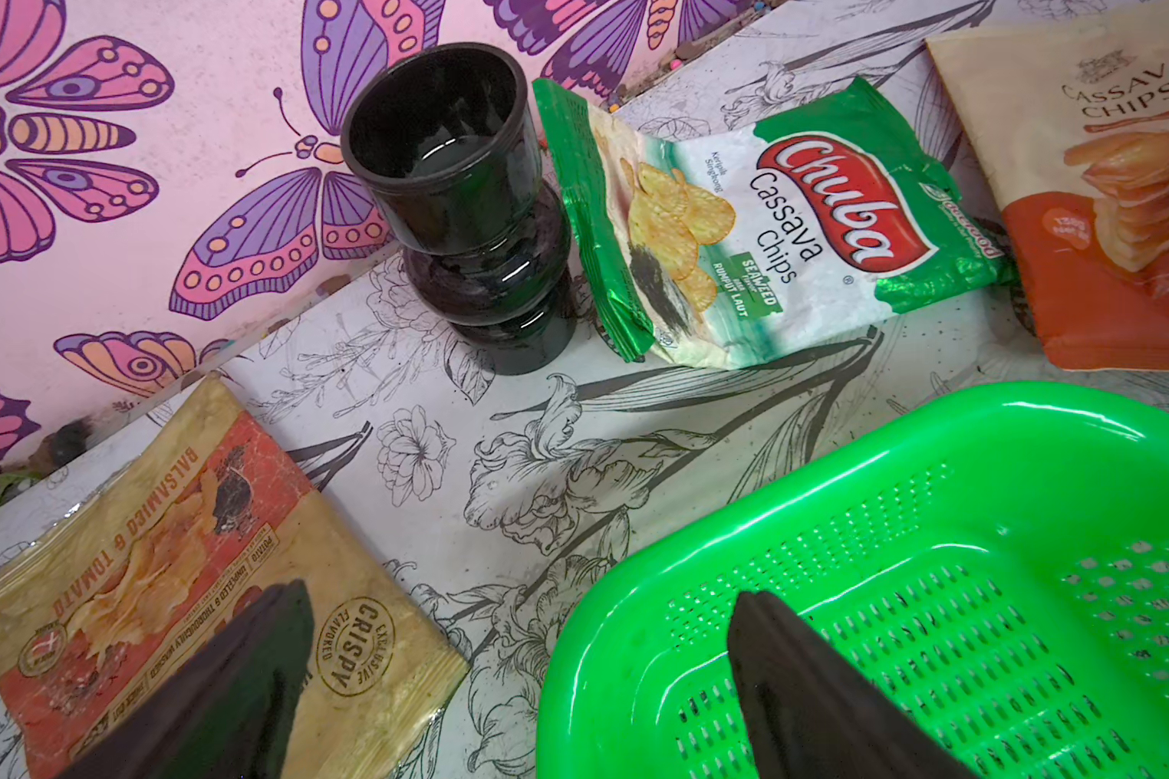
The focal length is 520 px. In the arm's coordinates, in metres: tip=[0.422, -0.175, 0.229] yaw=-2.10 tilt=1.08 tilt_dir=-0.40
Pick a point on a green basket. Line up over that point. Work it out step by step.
Green basket: pixel (1029, 554)
Where the gripper would land: (599, 656)
Gap right in the picture ~ 0.191 m
Gap up in the picture ~ 0.039 m
Picture right, in the arm's axes = (cos(yaw), sin(yaw)) = (cos(-2.10), sin(-2.10)) = (-0.505, -0.863)
Picture up, in the arm's axes = (-sin(yaw), cos(yaw)) = (0.863, -0.505)
Move = gap right * picture right + gap up * picture up = 0.191 * (-0.505, -0.863) + 0.039 * (0.863, -0.505) = (-0.063, -0.185) m
New position = tip + move = (0.422, -0.175) + (-0.063, -0.185) = (0.359, -0.360) m
Length of the move = sqrt((-0.063)**2 + (-0.185)**2) = 0.195 m
Lined up already (within 0.02 m)? 0.195 >= 0.02, so no
